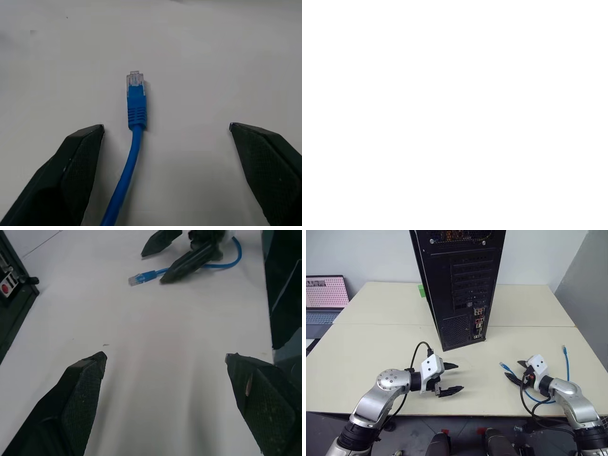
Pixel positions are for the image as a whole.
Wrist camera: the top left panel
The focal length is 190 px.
**Tell me how far into the scene the surface at column 120, row 210 sits, measured from the camera. Report lengths in centimeters.**
Roughly 8.3 cm from the viewpoint.

**Tell me how far into the scene the surface at column 170, row 181 sits, measured from the camera. Report lengths in centimeters.**
Roughly 9.1 cm from the viewpoint.

**Tell me how far into the scene the surface at column 114, row 144 sits, measured from the camera. Report lengths in centimeters.**
Roughly 10.2 cm from the viewpoint.

**Tell me how far into the scene the surface at column 247, row 184 sits, measured from the camera. Report lengths in centimeters.**
Roughly 9.0 cm from the viewpoint.

**Tell me how far into the scene the surface at column 129, row 97 sits, measured from the camera. Report lengths in centimeters.**
Roughly 11.1 cm from the viewpoint.

**Tell me how far into the scene the surface at column 159, row 121 sits, measured from the camera. Report lengths in centimeters.**
Roughly 11.2 cm from the viewpoint.

